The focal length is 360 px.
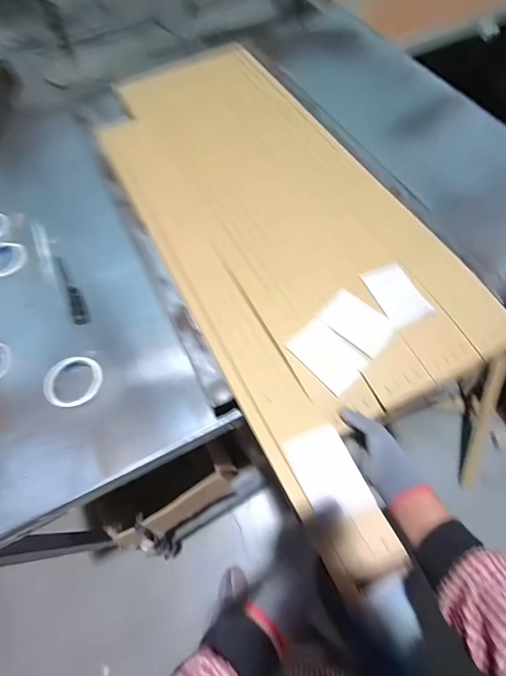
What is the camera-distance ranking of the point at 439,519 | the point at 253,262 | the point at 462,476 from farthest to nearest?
the point at 462,476, the point at 253,262, the point at 439,519

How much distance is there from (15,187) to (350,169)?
79.6cm

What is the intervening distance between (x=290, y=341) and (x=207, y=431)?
8.12 inches

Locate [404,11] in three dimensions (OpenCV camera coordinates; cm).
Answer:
(48.6, -104.8, 116.3)

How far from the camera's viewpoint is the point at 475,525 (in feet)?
4.691

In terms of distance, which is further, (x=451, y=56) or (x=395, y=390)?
(x=451, y=56)

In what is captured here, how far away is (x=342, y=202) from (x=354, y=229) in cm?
7.0

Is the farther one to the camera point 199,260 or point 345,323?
point 199,260

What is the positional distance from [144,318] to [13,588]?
116.8 centimetres

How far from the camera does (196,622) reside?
1.479m

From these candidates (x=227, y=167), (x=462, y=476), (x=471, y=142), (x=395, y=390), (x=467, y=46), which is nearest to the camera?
(x=395, y=390)

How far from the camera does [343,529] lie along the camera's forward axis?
0.444 m

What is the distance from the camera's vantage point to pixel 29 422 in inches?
24.13

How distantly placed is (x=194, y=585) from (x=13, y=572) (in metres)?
0.698

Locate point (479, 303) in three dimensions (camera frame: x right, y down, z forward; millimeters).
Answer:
(367, -55, 587)

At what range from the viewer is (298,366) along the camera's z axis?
0.564 m

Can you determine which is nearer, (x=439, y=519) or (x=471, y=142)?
(x=439, y=519)

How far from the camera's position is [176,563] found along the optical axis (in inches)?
61.12

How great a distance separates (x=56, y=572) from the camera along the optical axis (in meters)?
1.298

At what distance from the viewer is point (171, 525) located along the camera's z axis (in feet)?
3.128

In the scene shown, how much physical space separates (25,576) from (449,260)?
157.8cm

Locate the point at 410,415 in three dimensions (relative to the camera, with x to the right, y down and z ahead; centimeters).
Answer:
(66.4, 32.6, 153.1)

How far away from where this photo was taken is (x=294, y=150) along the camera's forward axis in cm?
77.0
